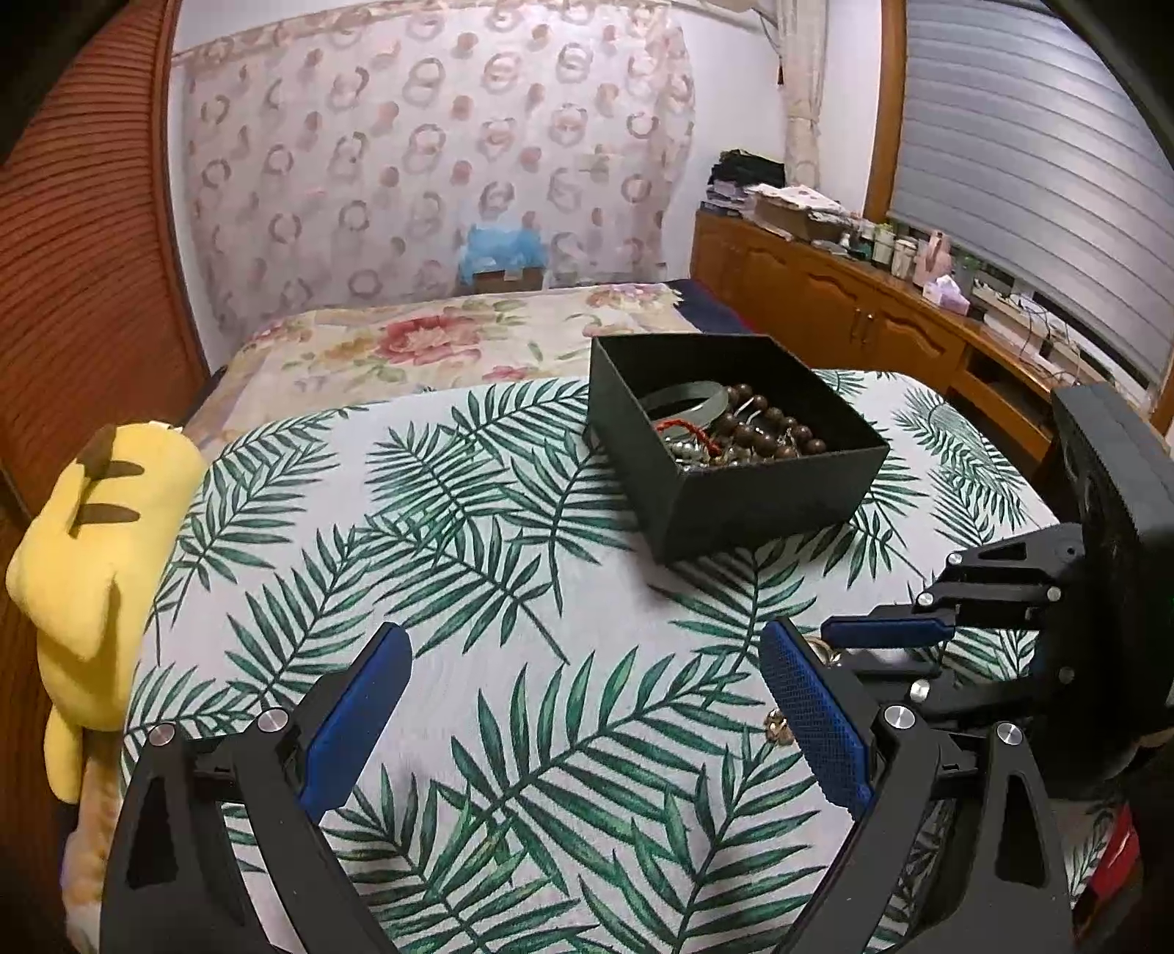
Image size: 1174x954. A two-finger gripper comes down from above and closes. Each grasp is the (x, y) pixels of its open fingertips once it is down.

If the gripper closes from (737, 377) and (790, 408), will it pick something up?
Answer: No

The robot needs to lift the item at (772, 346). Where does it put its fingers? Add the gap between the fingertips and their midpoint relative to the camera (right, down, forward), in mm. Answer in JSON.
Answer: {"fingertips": [[680, 423], [737, 460]], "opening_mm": 44, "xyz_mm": [72, -34, 258]}

